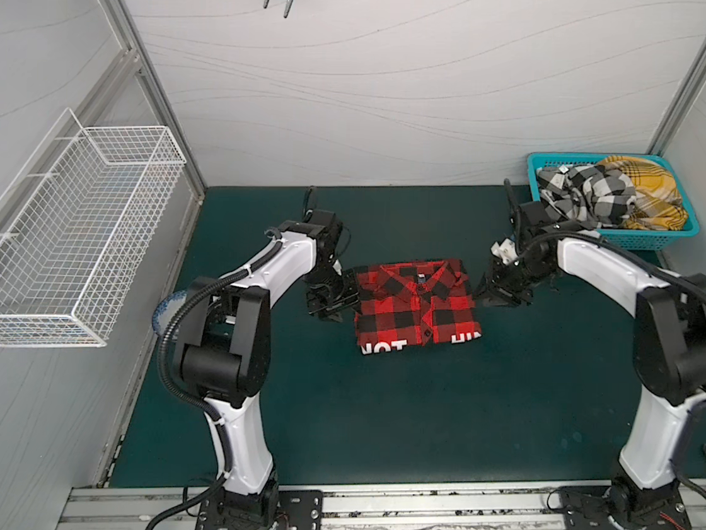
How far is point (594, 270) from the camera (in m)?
0.636
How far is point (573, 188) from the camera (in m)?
1.146
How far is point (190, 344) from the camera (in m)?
0.523
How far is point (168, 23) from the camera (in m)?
0.932
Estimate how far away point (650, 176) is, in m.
1.110
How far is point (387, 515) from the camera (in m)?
0.763
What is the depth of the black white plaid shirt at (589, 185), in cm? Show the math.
Actual size ≈ 11.8 cm
Edges: (575, 205), (603, 165)
Size in the image = √((603 - 575)² + (205 - 165)²) = 49 px
Focal length ≈ 460 px
Distance = focal length · actual size / size in the image = 460 · 11.8 / 49 = 110.8 cm
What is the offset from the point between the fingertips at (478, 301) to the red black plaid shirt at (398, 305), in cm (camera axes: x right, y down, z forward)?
-16.4, 1.3, 2.3
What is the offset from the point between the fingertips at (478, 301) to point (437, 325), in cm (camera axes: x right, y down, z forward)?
-8.4, 4.9, -0.2
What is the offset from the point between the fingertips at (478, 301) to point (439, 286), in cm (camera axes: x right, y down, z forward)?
-7.4, -2.1, 6.9
